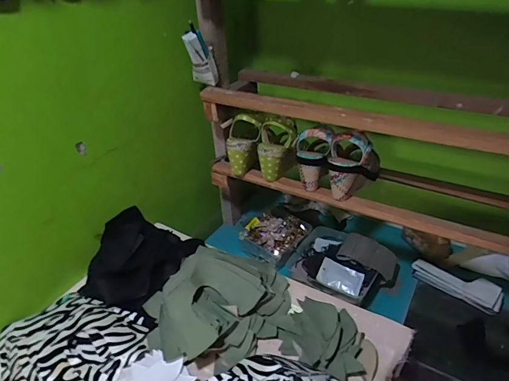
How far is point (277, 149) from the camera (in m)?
0.830
